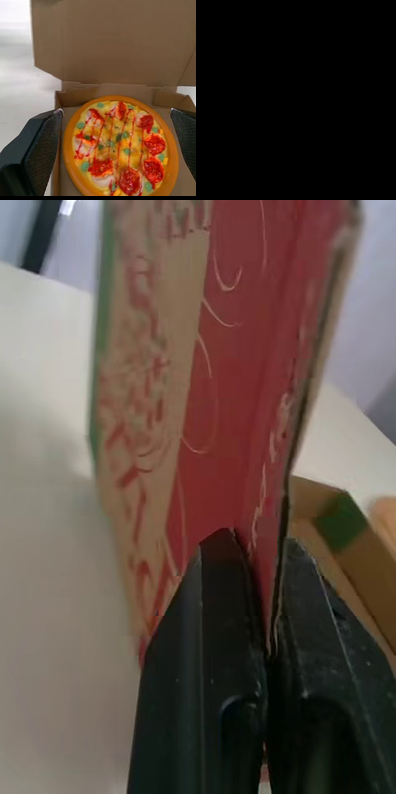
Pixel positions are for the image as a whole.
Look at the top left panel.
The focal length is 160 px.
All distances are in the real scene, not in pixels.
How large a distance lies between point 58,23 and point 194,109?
0.247m

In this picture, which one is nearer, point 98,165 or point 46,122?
point 46,122

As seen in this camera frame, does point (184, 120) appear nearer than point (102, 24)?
Yes

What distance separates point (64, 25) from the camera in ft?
0.673

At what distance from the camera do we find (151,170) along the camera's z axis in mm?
214

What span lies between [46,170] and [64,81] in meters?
0.216

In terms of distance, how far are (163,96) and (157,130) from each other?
7.3 centimetres

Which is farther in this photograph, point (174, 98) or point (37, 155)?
point (174, 98)

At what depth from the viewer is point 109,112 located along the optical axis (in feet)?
0.850

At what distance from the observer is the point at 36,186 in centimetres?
6.5

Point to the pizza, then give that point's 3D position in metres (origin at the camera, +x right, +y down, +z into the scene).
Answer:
(119,143), at (0.031, 0.067, 0.233)

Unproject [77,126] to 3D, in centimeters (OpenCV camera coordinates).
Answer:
(-3.1, 4.2, 24.0)

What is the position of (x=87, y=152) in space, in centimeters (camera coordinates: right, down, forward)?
(-1.4, 7.4, 21.8)

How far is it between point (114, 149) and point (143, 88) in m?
0.126

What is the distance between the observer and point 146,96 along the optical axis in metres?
0.295

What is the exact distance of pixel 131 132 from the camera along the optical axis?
0.245 meters

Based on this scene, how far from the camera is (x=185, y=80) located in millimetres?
271

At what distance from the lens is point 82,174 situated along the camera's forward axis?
0.201m
